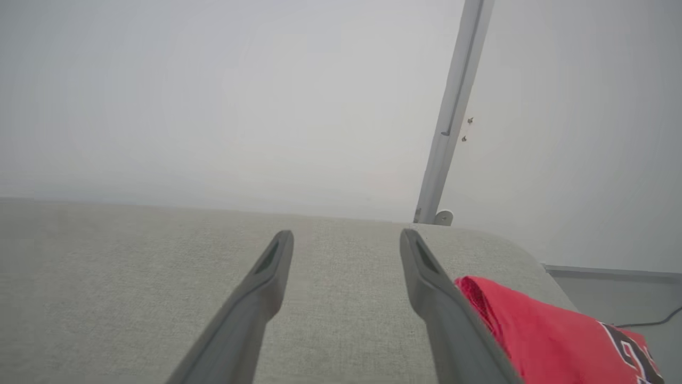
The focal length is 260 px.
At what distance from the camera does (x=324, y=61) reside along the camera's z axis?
0.448 metres

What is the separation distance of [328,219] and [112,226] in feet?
1.020

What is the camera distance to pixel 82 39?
0.416 metres

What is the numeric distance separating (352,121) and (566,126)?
1.492 ft

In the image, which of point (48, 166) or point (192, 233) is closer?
point (192, 233)

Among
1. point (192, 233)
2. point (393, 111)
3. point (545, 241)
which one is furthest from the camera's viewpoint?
point (545, 241)

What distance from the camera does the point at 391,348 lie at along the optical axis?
24.0cm

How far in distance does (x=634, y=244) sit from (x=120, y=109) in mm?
1304

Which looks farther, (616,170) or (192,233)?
(616,170)

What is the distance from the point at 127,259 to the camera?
0.308 metres

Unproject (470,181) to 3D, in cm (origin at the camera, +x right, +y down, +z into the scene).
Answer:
(29.9, -2.1, 60.5)

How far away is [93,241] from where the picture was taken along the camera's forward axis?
33.5 cm

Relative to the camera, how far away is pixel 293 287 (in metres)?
0.290

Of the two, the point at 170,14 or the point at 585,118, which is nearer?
the point at 170,14

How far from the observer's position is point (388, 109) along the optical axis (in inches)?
19.38

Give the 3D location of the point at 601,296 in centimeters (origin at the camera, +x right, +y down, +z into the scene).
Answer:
(76.5, 31.2, 74.1)

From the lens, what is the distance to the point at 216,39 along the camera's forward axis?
1.393 feet

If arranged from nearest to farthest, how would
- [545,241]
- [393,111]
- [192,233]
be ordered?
1. [192,233]
2. [393,111]
3. [545,241]

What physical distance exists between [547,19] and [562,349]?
0.526 metres

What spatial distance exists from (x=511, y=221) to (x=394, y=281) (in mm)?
511

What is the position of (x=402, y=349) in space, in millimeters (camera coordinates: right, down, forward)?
(57, 147, 240)

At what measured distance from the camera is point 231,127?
506 millimetres

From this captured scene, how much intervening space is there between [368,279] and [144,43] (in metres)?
0.513
